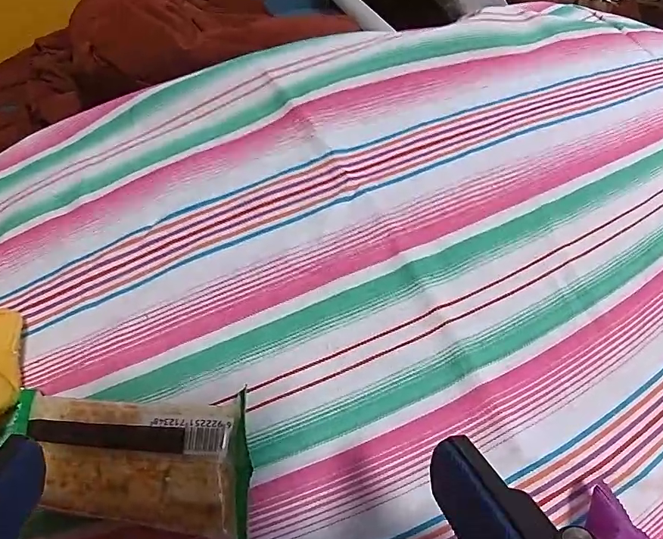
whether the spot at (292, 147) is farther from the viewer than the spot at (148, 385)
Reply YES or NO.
YES
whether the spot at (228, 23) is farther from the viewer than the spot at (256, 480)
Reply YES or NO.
YES
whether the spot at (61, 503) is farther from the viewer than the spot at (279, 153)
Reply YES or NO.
NO
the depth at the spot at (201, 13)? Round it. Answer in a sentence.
Along the camera's viewing axis, the spot at (201, 13) is 31 centimeters out.
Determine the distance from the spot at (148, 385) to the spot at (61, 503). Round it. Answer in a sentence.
Going straight from the spot at (148, 385) to the spot at (61, 503) covers 6 centimeters.
